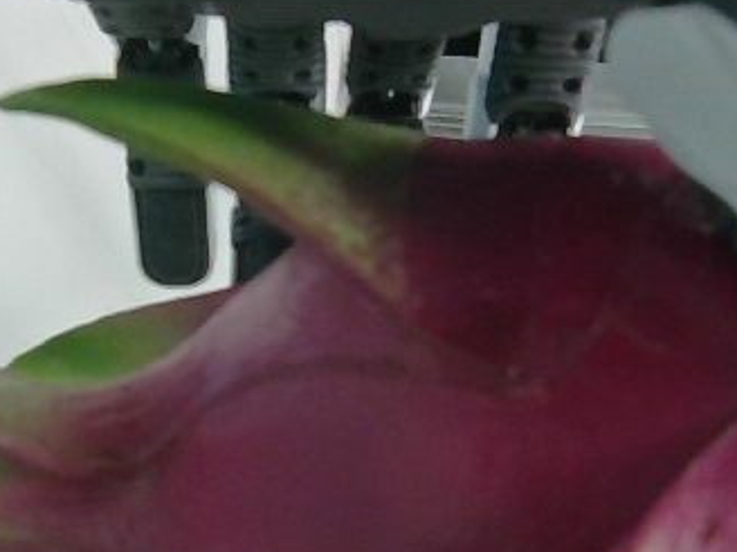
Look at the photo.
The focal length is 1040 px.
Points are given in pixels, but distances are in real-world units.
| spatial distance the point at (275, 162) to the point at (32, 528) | 5 centimeters |
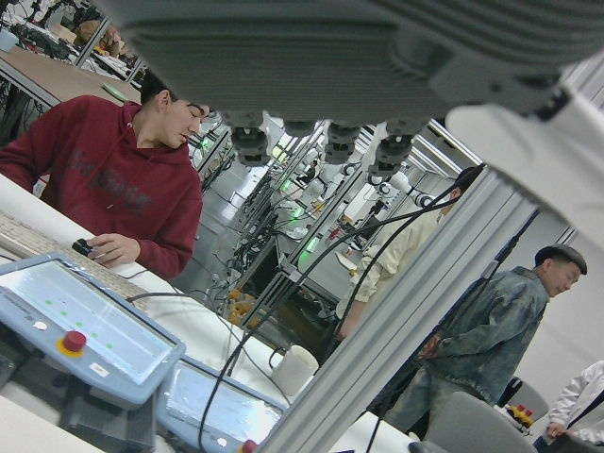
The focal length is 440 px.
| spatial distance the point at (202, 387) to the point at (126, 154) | 78 centimeters |
